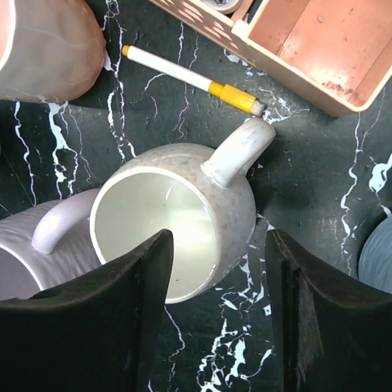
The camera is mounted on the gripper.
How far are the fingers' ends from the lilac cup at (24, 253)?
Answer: 13.4 cm
